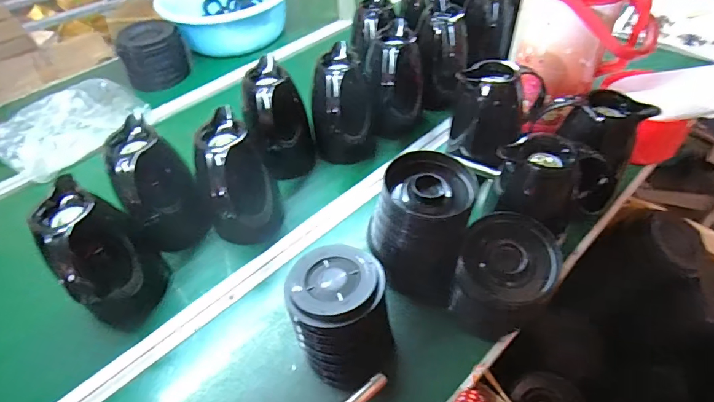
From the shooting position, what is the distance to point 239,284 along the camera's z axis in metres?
0.686

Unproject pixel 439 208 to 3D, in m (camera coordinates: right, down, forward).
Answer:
(0.110, 0.010, 0.557)

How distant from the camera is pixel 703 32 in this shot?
110.6cm

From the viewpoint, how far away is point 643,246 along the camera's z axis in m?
0.729

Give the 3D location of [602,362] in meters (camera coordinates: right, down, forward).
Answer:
(0.423, 0.278, 0.724)

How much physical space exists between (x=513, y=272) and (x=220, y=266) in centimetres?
48.3

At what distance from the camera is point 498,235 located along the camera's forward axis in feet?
1.802

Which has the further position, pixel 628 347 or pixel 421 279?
pixel 628 347

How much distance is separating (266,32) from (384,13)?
475 millimetres

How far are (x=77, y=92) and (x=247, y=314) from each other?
0.756m

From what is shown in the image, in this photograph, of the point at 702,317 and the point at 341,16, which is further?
the point at 341,16

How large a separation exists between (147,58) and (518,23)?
2.908 ft

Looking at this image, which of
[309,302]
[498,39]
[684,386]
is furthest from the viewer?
[498,39]

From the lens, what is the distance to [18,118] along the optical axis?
902 mm

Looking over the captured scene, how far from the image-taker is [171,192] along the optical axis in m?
0.725

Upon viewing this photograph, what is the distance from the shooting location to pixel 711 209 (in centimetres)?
159.5

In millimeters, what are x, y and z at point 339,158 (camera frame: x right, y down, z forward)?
(-36, -86, 857)

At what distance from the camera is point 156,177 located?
0.691 m

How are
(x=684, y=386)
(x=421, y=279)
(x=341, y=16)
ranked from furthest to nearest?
1. (x=341, y=16)
2. (x=684, y=386)
3. (x=421, y=279)

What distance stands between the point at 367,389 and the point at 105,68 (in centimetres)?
104.1

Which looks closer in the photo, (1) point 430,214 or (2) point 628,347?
(1) point 430,214

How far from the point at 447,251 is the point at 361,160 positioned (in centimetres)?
36.1

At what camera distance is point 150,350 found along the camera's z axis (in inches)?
24.04
